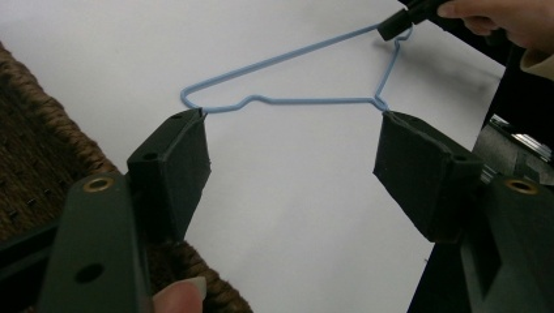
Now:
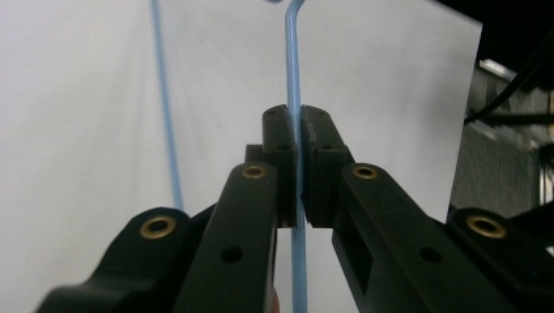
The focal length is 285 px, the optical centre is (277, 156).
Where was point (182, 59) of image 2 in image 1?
[298, 36]
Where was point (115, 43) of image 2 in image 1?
[260, 19]
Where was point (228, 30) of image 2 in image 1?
[327, 27]
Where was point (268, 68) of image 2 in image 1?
[351, 54]
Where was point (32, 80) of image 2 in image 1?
[214, 27]
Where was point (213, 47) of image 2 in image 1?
[317, 34]
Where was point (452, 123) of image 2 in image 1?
[478, 116]
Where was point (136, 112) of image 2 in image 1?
[271, 57]
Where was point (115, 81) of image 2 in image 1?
[259, 38]
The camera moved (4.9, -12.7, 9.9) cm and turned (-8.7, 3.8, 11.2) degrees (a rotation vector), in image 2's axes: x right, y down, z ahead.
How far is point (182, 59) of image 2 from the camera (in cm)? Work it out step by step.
In image 1: (298, 36)
Lens distortion: small
Without the rotation = (298, 36) rotated by (8.7, -3.8, -11.2) degrees = (250, -19)
Disparity in y = -19 − 59 = -78 px
Pixels from centre = -19 − 156 = -175 px
Depth = (focal length × move down − pixels from centre × move ahead) / disparity = (285 × (-12.7) − (-175) × 9.9) / (-78) = (-3619.5 − (-1732.5)) / (-78) = -1887 / (-78) = 24.2 cm
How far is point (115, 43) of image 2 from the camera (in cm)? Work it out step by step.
In image 1: (260, 19)
Lens distortion: small
Without the rotation = (260, 19) rotated by (8.7, -3.8, -11.2) degrees = (205, -32)
Disparity in x = 205 − 115 = 90 px
Pixels from centre = 205 − 277 = -72 px
Depth = (focal length × move right − pixels from centre × move ahead) / disparity = (285 × 4.9 − (-72) × 9.9) / 90 = (1396.5 − (-712.8)) / 90 = 2109.3 / 90 = 23.4 cm
